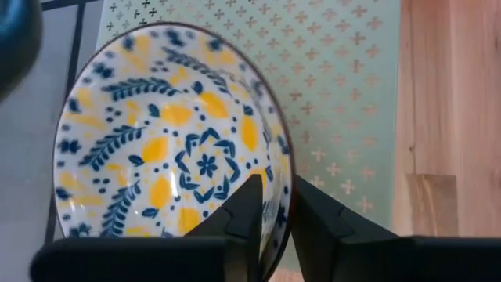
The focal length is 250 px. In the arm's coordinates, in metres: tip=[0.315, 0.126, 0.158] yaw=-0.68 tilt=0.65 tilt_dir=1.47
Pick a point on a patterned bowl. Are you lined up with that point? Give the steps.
Patterned bowl: at (171, 128)
Spot straight below the gripper: (324, 189)
Error right in the picture ≈ -0.073 m
Error up in the picture ≈ 0.036 m
Picture right, in the arm's axes = (cos(yaw), sin(yaw)) = (cos(-0.68), sin(-0.68)) = (0.778, -0.629)
Picture up, in the arm's axes = (-sin(yaw), cos(yaw)) = (0.629, 0.778)
Move = error right · picture right + error up · picture up = -0.073 · (0.778, -0.629) + 0.036 · (0.629, 0.778) = (-0.034, 0.074) m
Target = tip + move = (0.315, 0.126) + (-0.034, 0.074) = (0.281, 0.200) m
Distance to move = √((-0.034)² + 0.074²) = 0.081 m
Lined up (within 0.02 m)? 0.081 ≥ 0.02, so no
